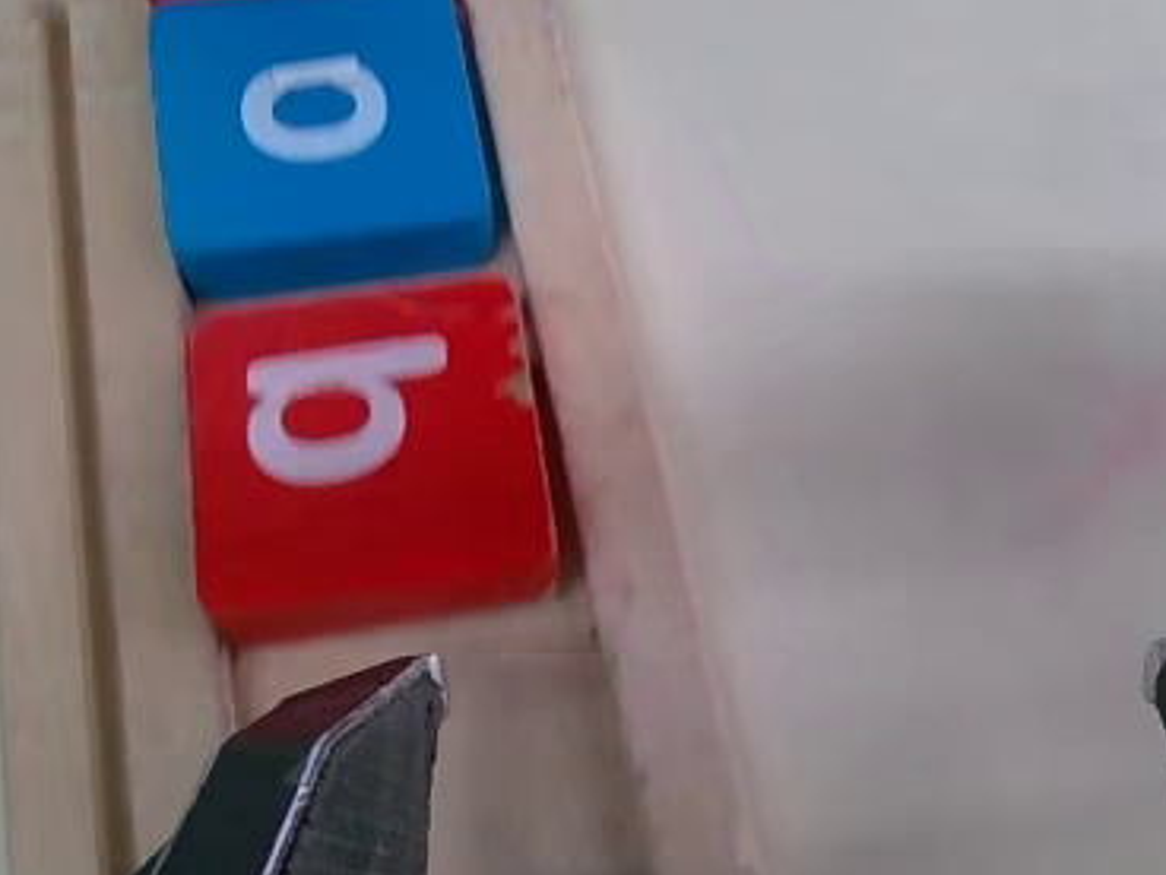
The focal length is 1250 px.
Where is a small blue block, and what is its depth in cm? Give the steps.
Location: (318, 134)
Edges: (158, 155), (479, 119)
Size in the image = √((479 − 158)² + (155 − 119)²) = 323 px
Actual size ≈ 3.1 cm
Depth = focal length × actual size ÷ size in the image = 1250 × 3.1 ÷ 323 = 12.0 cm
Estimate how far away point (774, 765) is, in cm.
11.5
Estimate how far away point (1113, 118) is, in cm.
14.6
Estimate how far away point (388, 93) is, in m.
0.125
